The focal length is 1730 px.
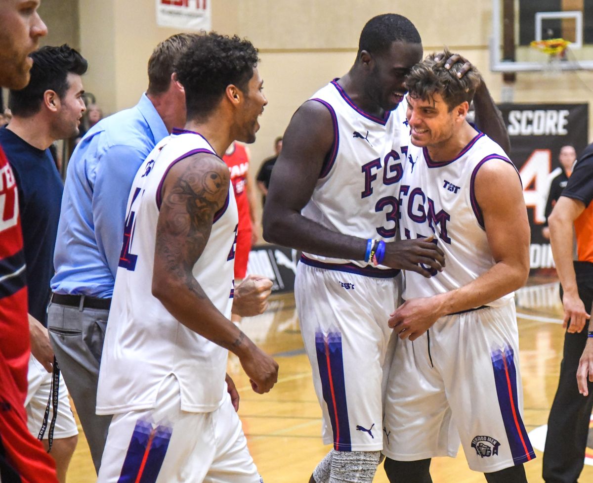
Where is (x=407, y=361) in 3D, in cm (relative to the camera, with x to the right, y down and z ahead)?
(46, 49, 707)

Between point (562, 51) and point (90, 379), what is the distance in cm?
2006

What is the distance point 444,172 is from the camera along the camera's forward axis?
22.4 feet

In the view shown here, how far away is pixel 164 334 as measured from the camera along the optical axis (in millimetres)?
5211

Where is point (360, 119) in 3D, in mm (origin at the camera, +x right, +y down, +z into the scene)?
(258, -496, 7031)

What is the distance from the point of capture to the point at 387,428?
7.15m

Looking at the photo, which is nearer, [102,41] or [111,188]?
[111,188]

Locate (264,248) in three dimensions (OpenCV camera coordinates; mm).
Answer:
(-430, 93, 23344)

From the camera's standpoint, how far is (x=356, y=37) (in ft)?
90.7

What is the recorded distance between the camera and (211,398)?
5.28 m

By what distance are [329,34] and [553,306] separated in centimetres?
804

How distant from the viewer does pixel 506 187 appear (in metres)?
6.44

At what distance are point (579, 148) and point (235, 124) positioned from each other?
19.8 metres

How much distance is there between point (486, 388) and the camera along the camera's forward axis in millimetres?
6750

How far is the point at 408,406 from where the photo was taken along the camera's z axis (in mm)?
7059

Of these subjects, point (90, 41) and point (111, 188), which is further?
point (90, 41)

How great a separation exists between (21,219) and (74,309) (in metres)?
0.48

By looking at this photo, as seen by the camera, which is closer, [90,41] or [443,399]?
[443,399]

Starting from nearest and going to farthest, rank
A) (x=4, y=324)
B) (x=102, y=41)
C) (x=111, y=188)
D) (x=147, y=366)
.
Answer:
(x=4, y=324), (x=147, y=366), (x=111, y=188), (x=102, y=41)

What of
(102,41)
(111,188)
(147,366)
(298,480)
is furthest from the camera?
(102,41)

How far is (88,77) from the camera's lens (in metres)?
24.2

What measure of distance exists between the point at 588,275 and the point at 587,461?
6.23 ft

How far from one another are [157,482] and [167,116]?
211cm
